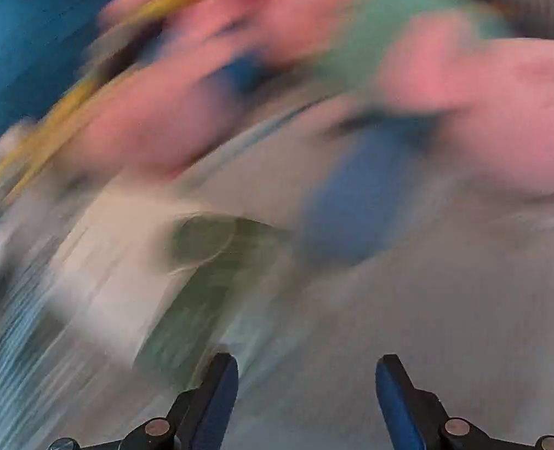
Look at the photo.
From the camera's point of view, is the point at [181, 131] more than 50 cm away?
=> no
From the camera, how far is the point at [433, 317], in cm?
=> 12.8 cm
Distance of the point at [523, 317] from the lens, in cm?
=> 11.5 cm
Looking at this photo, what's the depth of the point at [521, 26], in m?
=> 0.240 m
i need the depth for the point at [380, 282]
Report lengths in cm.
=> 14.5 cm
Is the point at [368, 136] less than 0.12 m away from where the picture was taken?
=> no
